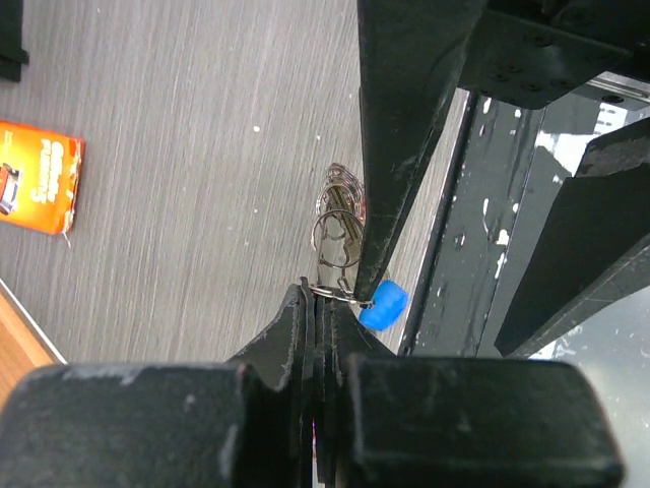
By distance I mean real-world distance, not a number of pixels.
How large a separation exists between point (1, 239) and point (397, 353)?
445mm

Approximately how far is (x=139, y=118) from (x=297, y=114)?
164 mm

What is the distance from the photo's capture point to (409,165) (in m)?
0.092

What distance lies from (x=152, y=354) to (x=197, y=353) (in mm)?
51

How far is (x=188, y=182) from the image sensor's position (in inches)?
15.94

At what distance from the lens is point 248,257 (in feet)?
1.327

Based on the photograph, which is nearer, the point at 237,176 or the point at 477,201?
the point at 477,201

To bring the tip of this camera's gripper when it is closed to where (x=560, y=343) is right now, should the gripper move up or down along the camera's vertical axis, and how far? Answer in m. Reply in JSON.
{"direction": "down", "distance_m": 0.073}

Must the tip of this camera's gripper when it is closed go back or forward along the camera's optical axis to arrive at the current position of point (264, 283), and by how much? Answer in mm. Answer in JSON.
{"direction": "forward", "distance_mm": 256}

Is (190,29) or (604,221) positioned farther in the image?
(190,29)

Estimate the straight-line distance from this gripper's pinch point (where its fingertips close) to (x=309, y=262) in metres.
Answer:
0.249

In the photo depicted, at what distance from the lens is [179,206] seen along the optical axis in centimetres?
40.8

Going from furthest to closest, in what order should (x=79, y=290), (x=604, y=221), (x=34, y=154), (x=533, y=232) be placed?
(x=79, y=290) > (x=34, y=154) > (x=533, y=232) > (x=604, y=221)

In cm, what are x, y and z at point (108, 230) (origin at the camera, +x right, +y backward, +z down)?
(-23.1, -42.0, -1.7)

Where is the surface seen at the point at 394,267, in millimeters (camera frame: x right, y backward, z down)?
(67, -389, 21)

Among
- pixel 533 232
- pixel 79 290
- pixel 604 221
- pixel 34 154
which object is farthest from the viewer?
pixel 79 290

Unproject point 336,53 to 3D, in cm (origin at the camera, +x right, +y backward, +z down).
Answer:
(1.0, -37.6, -18.2)

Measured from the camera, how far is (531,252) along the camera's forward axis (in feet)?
1.211

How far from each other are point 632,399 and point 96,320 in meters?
0.544

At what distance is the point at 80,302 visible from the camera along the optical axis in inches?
16.97

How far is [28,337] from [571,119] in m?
0.589

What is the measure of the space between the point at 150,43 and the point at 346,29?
0.646 ft

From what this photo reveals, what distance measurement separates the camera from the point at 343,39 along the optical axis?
37.4 cm

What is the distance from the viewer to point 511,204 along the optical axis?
370 mm

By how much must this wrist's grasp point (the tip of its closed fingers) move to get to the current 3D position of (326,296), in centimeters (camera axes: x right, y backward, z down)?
(0.4, 2.2, -0.2)

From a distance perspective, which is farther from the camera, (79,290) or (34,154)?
(79,290)

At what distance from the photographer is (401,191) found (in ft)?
0.321
